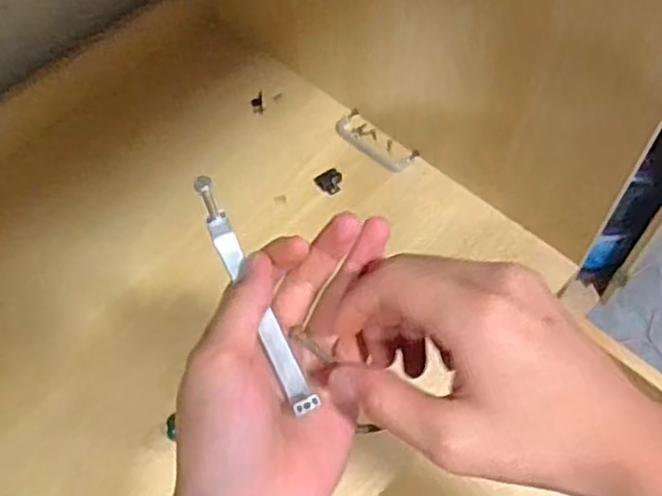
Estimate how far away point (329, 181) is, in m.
0.792
